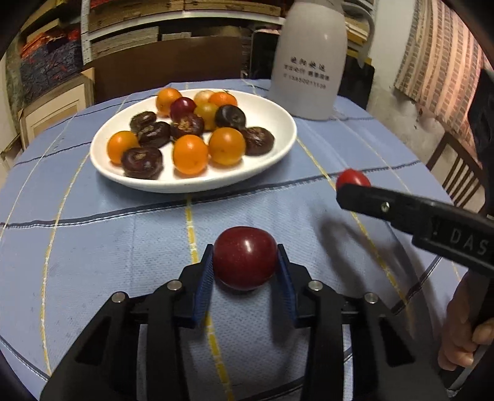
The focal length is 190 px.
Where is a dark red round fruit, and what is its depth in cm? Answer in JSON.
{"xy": [244, 258], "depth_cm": 9.8}
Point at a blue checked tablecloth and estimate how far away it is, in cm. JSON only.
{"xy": [93, 247], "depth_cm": 12.1}
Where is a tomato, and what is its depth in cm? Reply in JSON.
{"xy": [352, 177], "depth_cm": 11.8}
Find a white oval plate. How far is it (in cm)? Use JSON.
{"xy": [191, 185], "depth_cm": 13.2}
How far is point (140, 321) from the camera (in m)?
0.063
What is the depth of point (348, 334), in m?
0.097
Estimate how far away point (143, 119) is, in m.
0.217
